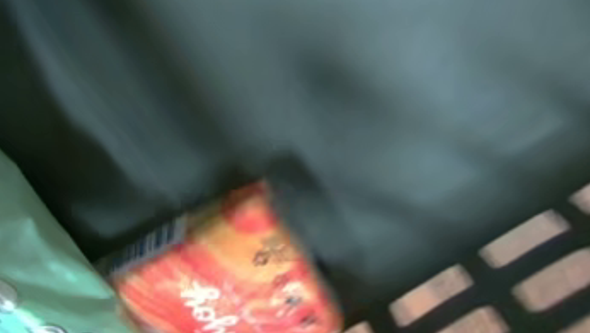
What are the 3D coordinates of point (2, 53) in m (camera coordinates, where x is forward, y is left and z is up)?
(0.171, 0.086, 0.033)

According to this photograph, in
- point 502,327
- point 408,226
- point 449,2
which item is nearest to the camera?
point 502,327

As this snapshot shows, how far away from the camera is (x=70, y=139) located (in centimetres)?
18.1

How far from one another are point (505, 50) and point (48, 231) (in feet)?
0.51

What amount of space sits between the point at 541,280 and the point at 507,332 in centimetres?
2.1

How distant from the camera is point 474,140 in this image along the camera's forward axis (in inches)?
7.57

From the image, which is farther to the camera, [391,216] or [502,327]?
[391,216]

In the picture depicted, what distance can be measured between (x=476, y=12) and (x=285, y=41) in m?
0.06

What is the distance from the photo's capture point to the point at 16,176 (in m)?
0.17

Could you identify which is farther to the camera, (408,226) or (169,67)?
(408,226)

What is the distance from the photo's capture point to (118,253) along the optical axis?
188 mm

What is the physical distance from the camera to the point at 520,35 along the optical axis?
183 millimetres

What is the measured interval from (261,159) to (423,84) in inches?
2.38

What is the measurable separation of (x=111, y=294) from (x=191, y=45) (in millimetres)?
80

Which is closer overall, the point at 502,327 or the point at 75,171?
the point at 502,327

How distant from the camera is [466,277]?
18.0 cm

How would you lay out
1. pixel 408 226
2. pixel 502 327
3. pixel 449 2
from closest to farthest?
1. pixel 502 327
2. pixel 449 2
3. pixel 408 226

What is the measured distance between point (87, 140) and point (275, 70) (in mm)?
63

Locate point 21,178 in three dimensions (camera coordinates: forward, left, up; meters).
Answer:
(0.171, 0.080, -0.004)

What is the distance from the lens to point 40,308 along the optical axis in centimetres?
15.7

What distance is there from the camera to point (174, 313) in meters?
0.18

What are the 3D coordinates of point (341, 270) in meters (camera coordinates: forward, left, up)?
(0.202, -0.018, -0.038)

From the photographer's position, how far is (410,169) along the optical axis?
194 millimetres
